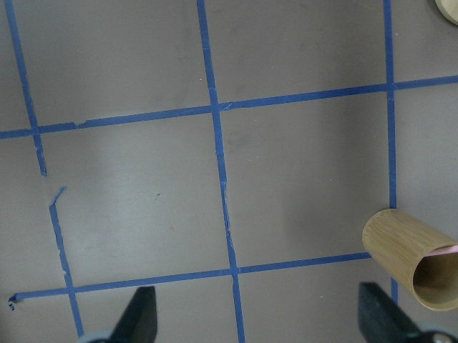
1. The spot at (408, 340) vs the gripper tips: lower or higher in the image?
lower
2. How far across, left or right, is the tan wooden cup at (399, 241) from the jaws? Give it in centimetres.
19 centimeters to the right
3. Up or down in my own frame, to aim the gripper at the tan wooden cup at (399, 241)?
down
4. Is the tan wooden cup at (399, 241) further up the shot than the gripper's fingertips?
yes
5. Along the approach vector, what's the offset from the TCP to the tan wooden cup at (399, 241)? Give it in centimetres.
24 centimeters
